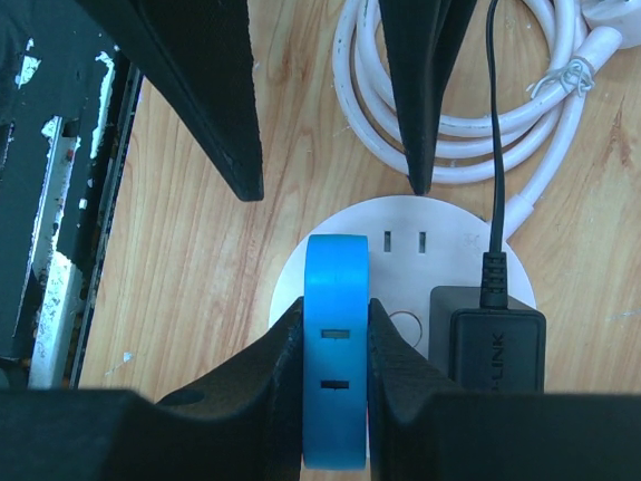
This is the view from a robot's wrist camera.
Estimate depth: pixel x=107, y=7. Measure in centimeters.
It's about 11.0 centimetres away.
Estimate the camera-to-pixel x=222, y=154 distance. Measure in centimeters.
Somewhere near 13.8 centimetres.
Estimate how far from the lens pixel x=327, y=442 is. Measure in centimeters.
It's about 11.8 centimetres away.
